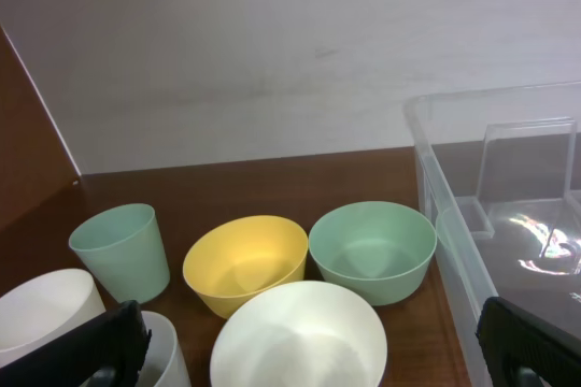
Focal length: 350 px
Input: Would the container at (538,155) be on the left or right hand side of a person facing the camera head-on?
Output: left
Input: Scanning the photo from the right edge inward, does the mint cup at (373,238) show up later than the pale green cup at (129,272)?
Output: no
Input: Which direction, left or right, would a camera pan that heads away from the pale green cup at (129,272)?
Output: right
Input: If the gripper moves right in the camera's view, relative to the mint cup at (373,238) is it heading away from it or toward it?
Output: toward it
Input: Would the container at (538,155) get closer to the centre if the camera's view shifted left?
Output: no
